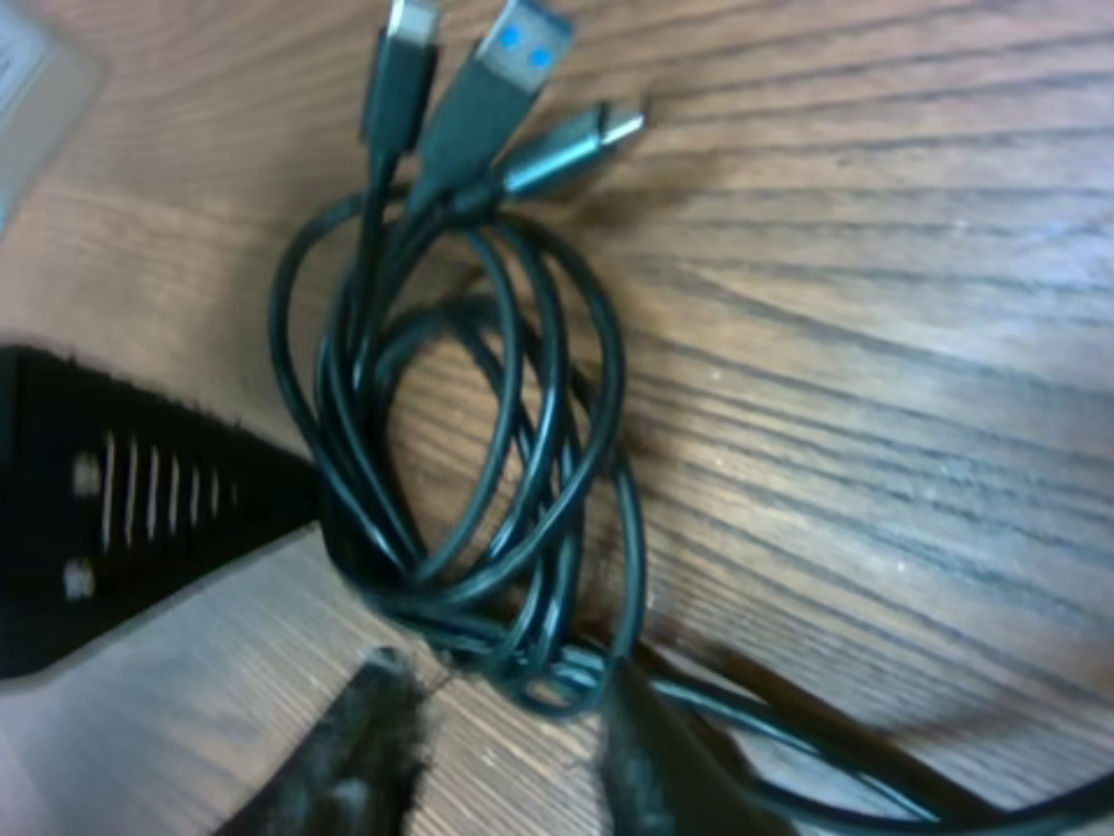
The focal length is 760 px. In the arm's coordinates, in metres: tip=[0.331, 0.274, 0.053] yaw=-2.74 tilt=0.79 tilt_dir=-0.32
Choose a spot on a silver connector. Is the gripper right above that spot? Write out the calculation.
Silver connector: pixel (530, 38)
Where the gripper would land: (719, 613)
Offset right in the picture ≈ -0.022 m
Offset up in the picture ≈ 0.107 m
Picture right, in the arm's axes = (cos(yaw), sin(yaw)) = (cos(-2.74), sin(-2.74)) = (-0.920, -0.391)
Picture up, in the arm's axes = (-sin(yaw), cos(yaw)) = (0.391, -0.920)
Move = offset right × picture right + offset up × picture up = -0.022 × (-0.920, -0.391) + 0.107 × (0.391, -0.920) = (0.062, -0.090) m
Target = tip + move = (0.331, 0.274) + (0.062, -0.090) = (0.393, 0.184) m
Distance to move = √(0.062² + (-0.090)²) = 0.109 m
Lined up (within 0.02 m)? 0.109 ≥ 0.02, so no
